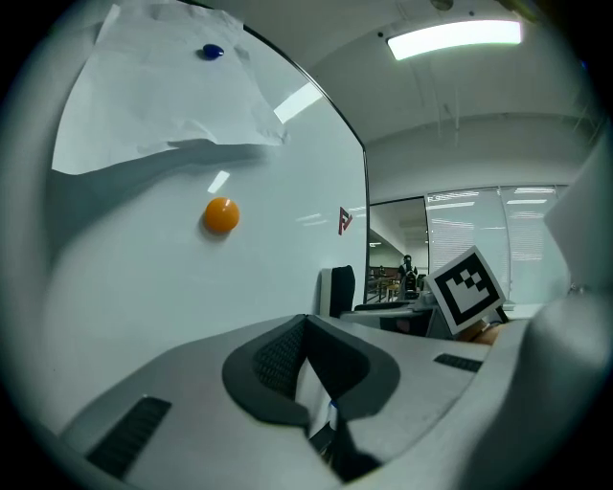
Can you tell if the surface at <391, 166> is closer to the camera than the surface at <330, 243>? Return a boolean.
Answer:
false
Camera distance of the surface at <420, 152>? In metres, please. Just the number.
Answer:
1.72
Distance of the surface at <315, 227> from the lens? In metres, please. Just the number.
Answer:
0.22
